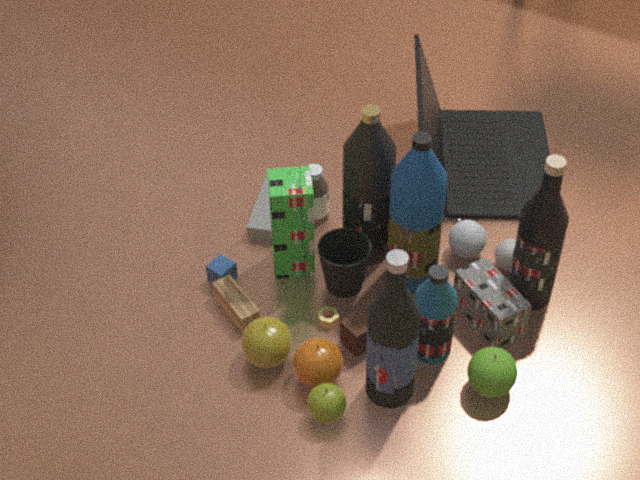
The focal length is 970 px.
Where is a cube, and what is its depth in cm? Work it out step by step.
Pixel: (221, 268)
Edges: (206, 269), (236, 265)
Apparent size = √((236 − 206)² + (269 − 265)²) = 30 px
Physical size ≈ 5.1 cm
Depth = focal length × physical size ÷ apparent size = 970 × 5.1 ÷ 30 = 164.9 cm
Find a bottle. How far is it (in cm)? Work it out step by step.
Pixel: (417, 208)
Edges: (390, 211), (442, 213)
Apparent size = √((442 − 390)² + (213 − 211)²) = 52 px
Physical size ≈ 8.3 cm
Depth = focal length × physical size ÷ apparent size = 970 × 8.3 ÷ 52 = 154.8 cm
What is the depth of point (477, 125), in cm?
196.9
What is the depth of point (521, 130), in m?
1.957
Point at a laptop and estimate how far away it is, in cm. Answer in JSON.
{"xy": [482, 152], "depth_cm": 191.1}
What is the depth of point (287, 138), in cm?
196.9
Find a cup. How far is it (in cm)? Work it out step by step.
Pixel: (344, 253)
Edges: (344, 228), (344, 297)
Apparent size = 297 − 228 = 69 px
Physical size ≈ 11.8 cm
Depth = focal length × physical size ÷ apparent size = 970 × 11.8 ÷ 69 = 165.9 cm
